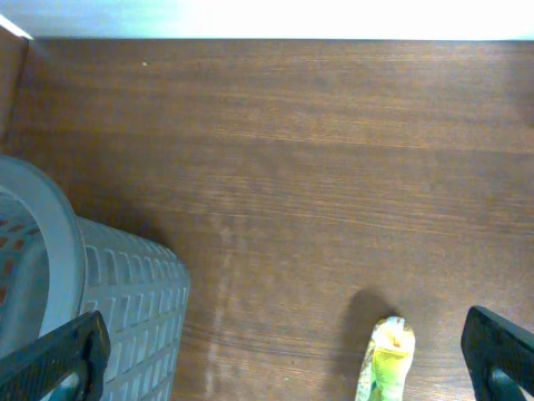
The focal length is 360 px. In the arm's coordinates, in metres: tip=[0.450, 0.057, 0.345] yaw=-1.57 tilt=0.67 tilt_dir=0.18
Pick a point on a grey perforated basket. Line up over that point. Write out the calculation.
Grey perforated basket: at (131, 301)
Spot straight below the gripper: (328, 288)
Gap right in the picture ≈ -0.154 m
Gap up in the picture ≈ -0.009 m
Picture right, in the arm's axes = (cos(yaw), sin(yaw)) = (cos(-1.57), sin(-1.57)) = (0.001, -1.000)
Picture up, in the arm's axes = (-sin(yaw), cos(yaw)) = (1.000, 0.001)
Move = gap right × picture right + gap up × picture up = -0.154 × (0.001, -1.000) + (-0.009) × (1.000, 0.001) = (-0.009, 0.154) m
New position = tip + move = (0.450, 0.057) + (-0.009, 0.154) = (0.441, 0.211) m
Length of the move = √((-0.009)² + 0.154²) = 0.154 m
Lined up before the move (within 0.02 m)? 0.154 ≥ 0.02, so no
